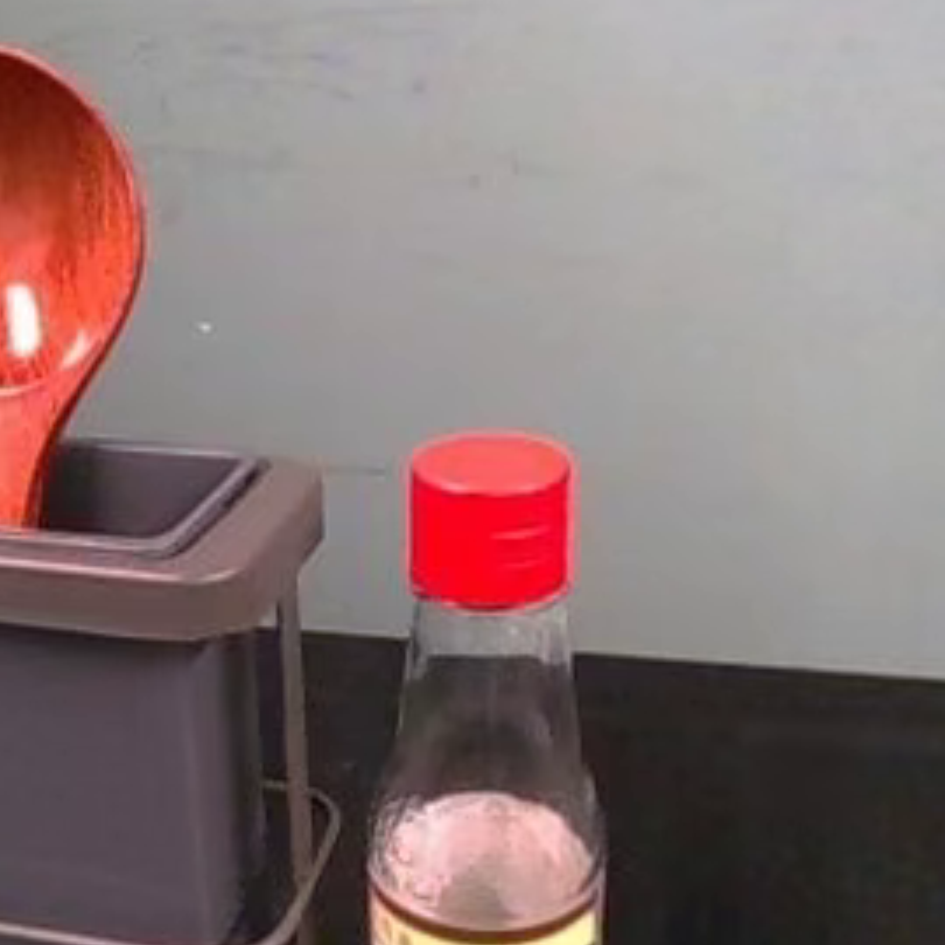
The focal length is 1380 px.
Question: The red cap less wide than 46 mm? Answer yes or no.
Answer: Yes

